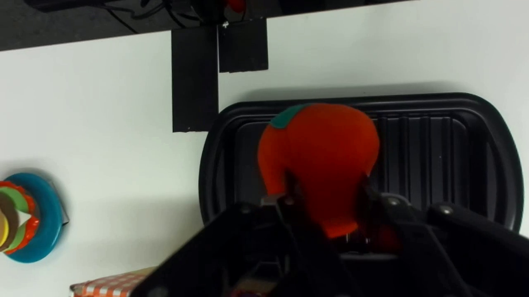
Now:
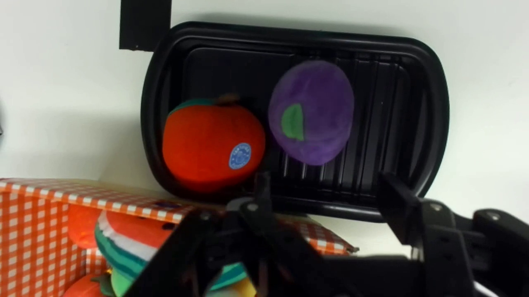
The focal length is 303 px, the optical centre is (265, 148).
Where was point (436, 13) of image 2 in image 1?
[479, 63]
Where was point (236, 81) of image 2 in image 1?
hidden
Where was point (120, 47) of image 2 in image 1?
[174, 130]
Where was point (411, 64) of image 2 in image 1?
[465, 116]
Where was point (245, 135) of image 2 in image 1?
hidden
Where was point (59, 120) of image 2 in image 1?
[121, 206]
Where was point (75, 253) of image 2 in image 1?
out of view
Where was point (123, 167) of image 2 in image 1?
hidden
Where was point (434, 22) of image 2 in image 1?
[479, 72]
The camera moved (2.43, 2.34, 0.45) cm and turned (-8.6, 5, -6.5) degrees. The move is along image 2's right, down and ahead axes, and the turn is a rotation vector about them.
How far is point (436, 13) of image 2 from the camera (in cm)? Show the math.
Match in image 1: (479, 63)
Lens distortion: small
Without the rotation = (479, 63) rotated by (8.6, -5, 6.5) degrees = (461, 42)
Disparity in y = 42 - 13 = 29 px
Pixels from centre = 42 - 148 = -106 px
Depth = (focal length * move down - pixels from centre * move ahead) / disparity = (303 * 2.34 - (-106) * 0.45) / 29 = (709.02 - (-47.7)) / 29 = 756.72 / 29 = 26.1 cm
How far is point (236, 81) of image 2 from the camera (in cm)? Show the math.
Match in image 1: hidden, so can't triangulate
Depth by eye ≈ 28.3 cm
